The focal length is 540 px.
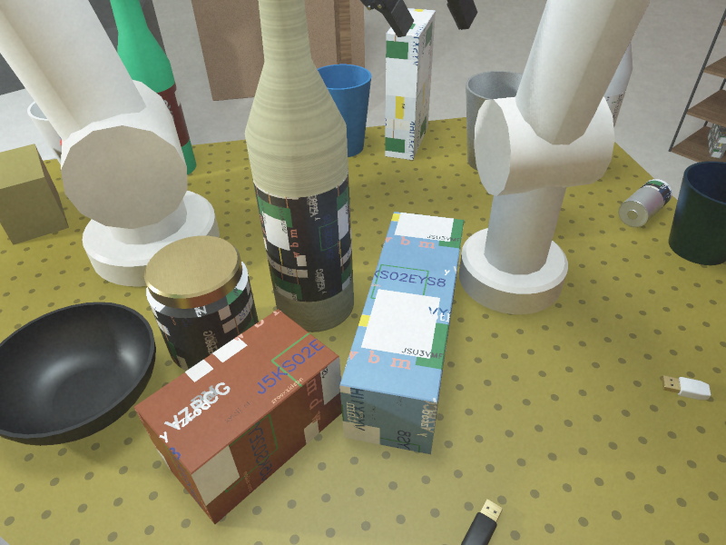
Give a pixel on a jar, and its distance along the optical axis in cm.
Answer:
[199,296], 40.5 cm

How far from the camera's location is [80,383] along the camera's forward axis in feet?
1.501

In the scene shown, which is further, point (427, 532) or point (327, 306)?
point (327, 306)

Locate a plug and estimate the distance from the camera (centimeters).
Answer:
(483, 525), 35.9 centimeters

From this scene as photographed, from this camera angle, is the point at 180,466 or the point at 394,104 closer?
the point at 180,466

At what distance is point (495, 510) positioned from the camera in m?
0.369

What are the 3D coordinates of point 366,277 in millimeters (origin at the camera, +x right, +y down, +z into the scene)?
(3, 5, 555)

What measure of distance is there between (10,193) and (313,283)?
365 mm

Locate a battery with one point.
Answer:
[644,203]

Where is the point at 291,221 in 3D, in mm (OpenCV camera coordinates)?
(-55, -40, 415)

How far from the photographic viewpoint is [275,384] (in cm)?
37.1

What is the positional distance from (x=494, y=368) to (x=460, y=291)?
0.097 m

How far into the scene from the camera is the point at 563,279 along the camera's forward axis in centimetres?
50.2

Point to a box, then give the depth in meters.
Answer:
(244, 411), 0.355 meters

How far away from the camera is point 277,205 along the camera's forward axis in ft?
1.342

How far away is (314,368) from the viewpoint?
380mm

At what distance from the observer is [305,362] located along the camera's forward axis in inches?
15.12

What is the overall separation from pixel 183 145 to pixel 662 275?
575 mm

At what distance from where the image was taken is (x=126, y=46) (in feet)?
1.960

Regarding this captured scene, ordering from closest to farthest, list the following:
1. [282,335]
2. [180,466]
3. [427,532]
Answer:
[180,466] → [427,532] → [282,335]

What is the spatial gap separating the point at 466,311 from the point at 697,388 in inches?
7.81
